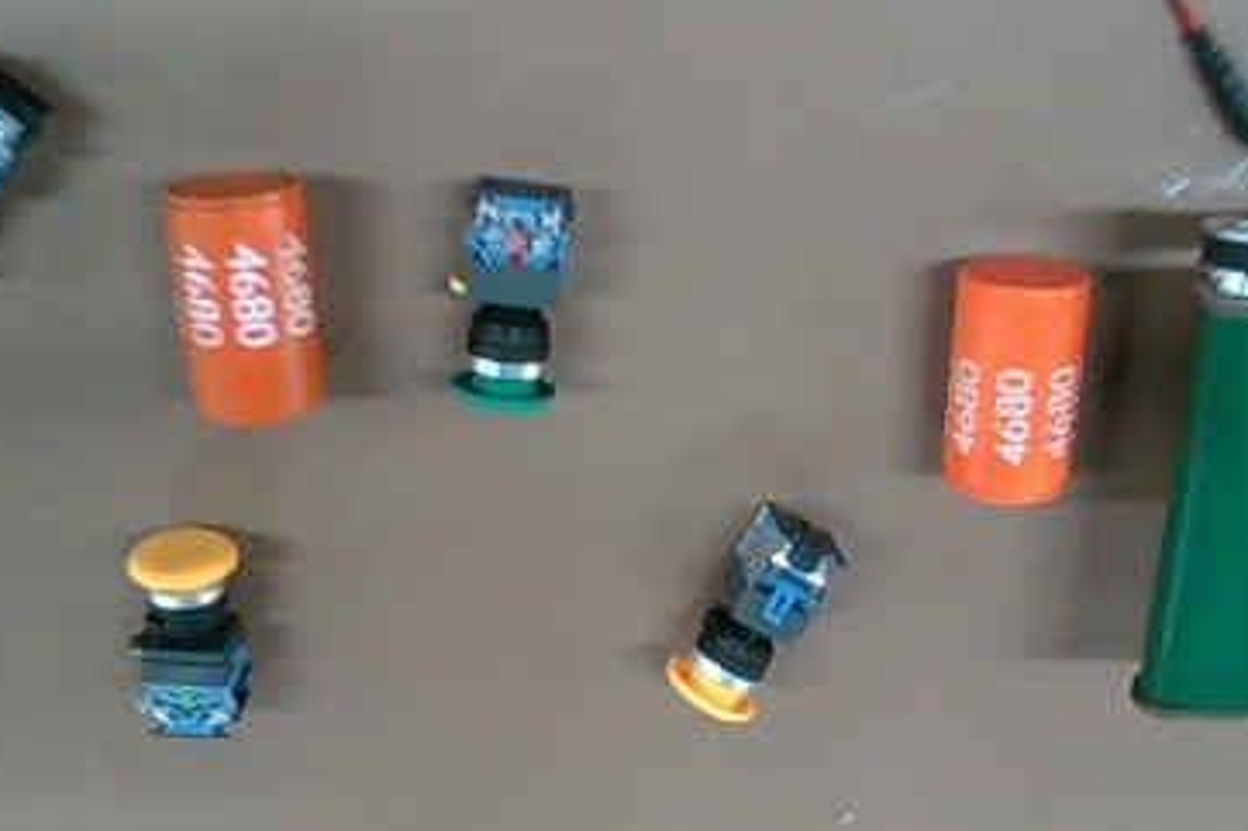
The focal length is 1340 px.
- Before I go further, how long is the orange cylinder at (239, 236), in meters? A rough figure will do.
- It's 0.08 meters long.
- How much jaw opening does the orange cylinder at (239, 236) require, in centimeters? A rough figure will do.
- 4 centimeters or so.
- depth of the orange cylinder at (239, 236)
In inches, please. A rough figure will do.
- The depth is 17 inches.
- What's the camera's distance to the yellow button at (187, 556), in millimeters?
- Around 501 millimeters.
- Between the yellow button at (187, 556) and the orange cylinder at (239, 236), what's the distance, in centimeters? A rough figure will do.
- My estimate is 14 centimeters.
